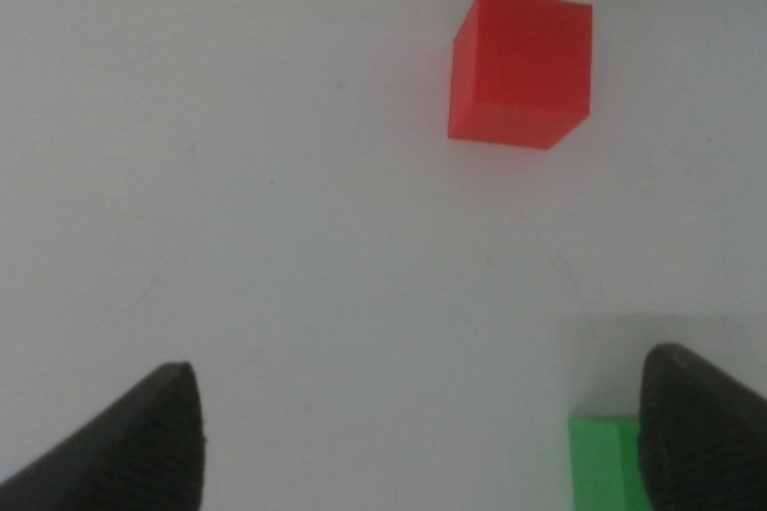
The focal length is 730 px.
Is the robot's tool lined up with the red cube, allowing 1 inch of error? Write 1 for yes and 0 for no. -> 0
From the camera, how far is the red cube? Use a full sentence. -> The distance from the camera to the red cube is 11.9 inches.
